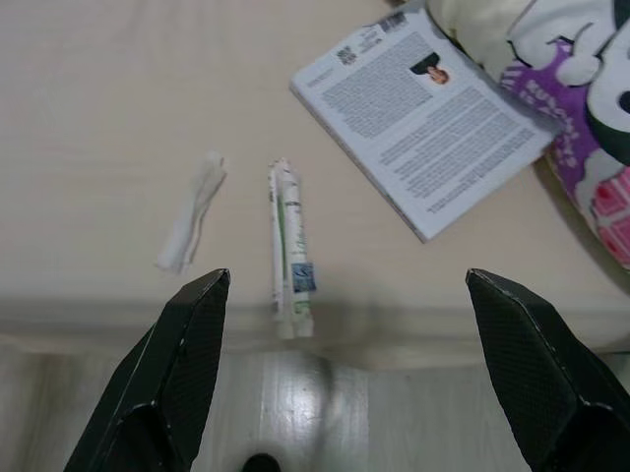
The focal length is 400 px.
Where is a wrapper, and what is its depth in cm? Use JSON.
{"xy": [192, 213], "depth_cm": 35.6}
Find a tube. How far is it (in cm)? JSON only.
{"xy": [288, 254], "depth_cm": 33.4}
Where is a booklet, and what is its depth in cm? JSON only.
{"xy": [423, 117], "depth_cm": 36.4}
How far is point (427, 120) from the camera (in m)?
0.362
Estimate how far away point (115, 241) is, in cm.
35.1
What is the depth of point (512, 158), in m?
0.336
